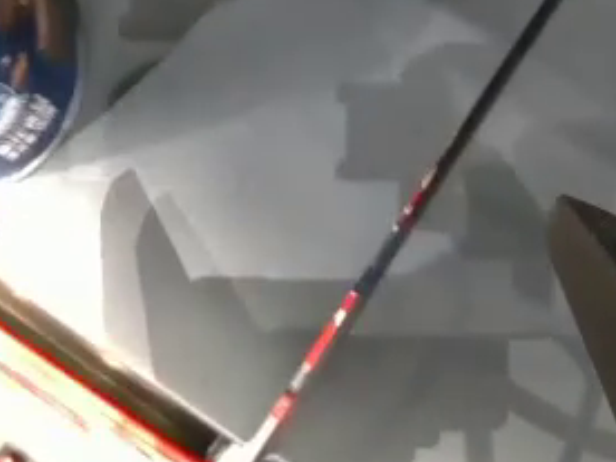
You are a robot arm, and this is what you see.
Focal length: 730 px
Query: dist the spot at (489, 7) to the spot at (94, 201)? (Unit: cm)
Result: About 11.4 cm
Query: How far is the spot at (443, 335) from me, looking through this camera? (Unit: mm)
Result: About 183 mm
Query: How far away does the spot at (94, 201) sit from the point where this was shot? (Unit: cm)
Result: About 18.0 cm
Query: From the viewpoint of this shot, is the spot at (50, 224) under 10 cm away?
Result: No
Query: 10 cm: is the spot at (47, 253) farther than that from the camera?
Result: Yes
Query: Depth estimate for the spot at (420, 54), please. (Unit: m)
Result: About 0.193 m
